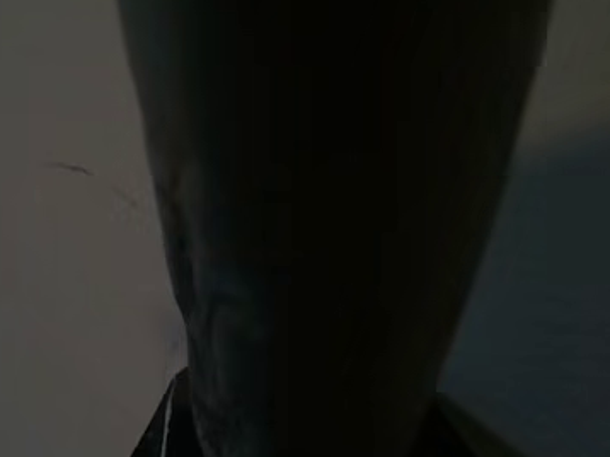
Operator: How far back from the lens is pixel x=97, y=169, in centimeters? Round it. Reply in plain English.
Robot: From the lens, pixel x=97, y=169 is about 14 centimeters away.
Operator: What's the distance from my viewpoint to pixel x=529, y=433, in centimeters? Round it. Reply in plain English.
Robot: In this image, the depth of pixel x=529, y=433 is roughly 9 centimeters.
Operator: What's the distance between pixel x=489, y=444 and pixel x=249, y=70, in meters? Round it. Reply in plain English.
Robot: In the real scene, pixel x=489, y=444 and pixel x=249, y=70 are separated by 0.07 meters, point to point.
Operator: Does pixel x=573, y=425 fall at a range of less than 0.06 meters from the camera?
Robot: no
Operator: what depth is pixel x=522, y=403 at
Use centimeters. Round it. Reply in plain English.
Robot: The camera sees pixel x=522, y=403 at a depth of 9 centimeters.
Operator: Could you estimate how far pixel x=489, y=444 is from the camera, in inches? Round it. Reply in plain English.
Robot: The range from the camera to pixel x=489, y=444 is 4 inches.
